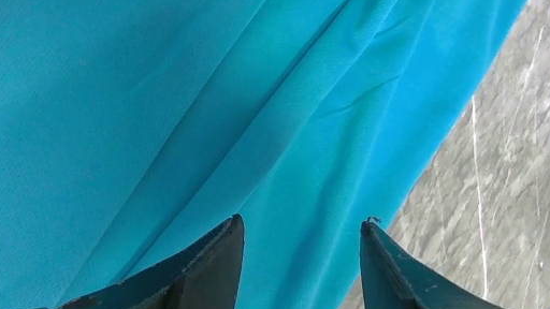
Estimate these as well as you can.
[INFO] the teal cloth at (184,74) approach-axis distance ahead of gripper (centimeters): 5.5
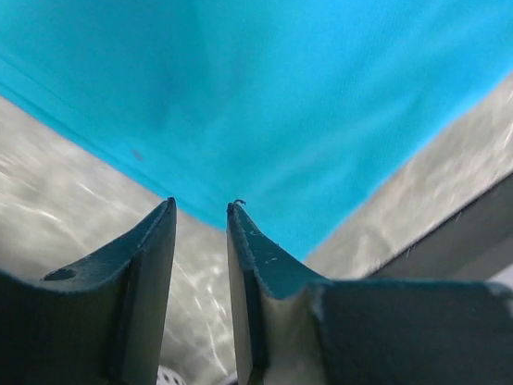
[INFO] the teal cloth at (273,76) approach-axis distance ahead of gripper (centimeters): 6.6
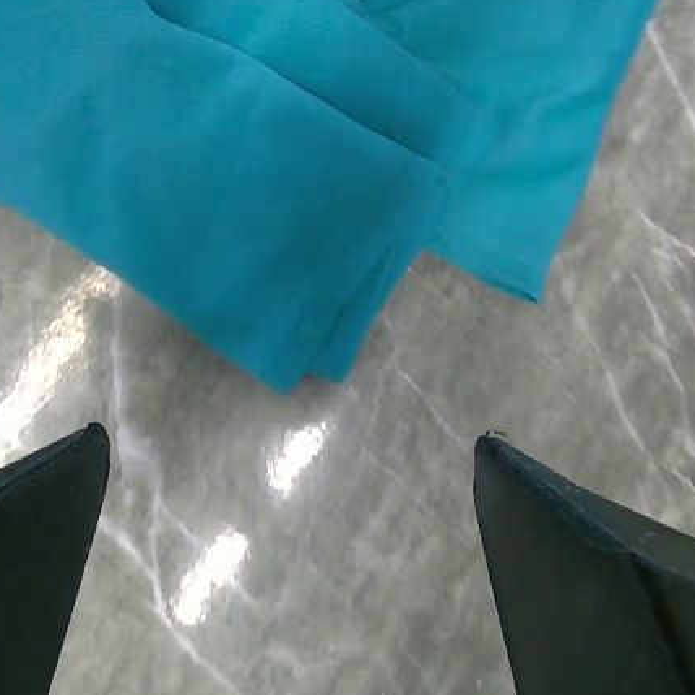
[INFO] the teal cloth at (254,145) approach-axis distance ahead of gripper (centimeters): 9.6
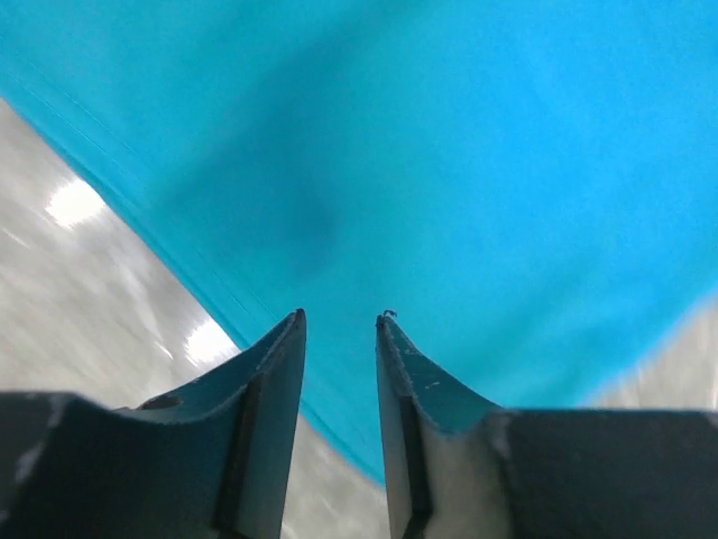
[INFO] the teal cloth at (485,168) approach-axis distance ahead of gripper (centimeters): 8.5
